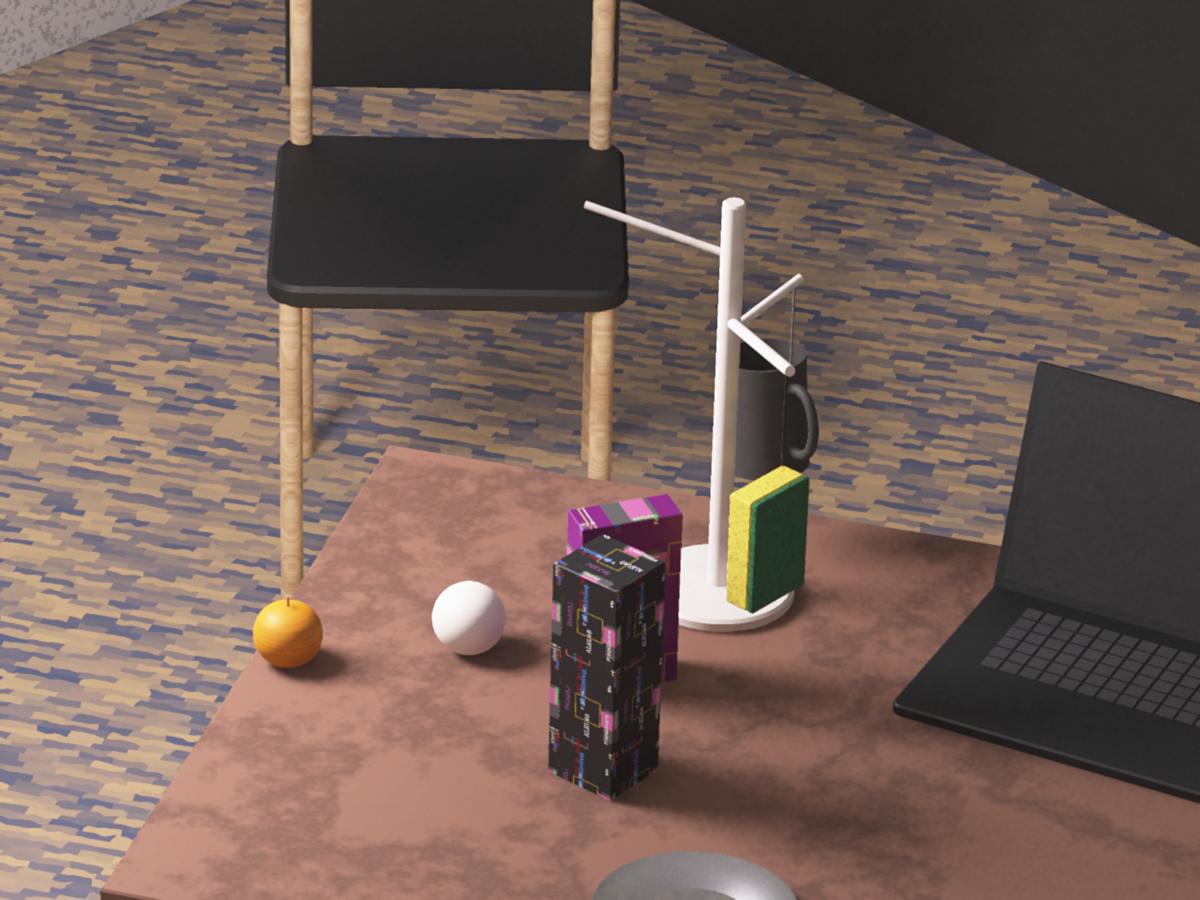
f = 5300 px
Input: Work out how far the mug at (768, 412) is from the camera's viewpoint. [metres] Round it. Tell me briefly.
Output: 4.9 meters, roughly.
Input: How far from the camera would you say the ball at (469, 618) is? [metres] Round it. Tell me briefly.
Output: Maybe 4.8 meters.
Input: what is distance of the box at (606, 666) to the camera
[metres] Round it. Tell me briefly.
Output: Around 4.6 meters.
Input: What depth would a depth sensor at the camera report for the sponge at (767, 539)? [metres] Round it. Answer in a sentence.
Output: It's 4.7 meters away.
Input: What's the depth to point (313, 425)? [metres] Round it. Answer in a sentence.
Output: It's about 7.0 meters away.
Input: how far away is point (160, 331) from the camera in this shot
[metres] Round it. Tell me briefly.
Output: Roughly 7.2 meters.
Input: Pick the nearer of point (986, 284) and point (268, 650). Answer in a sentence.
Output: Point (268, 650) sits closer.
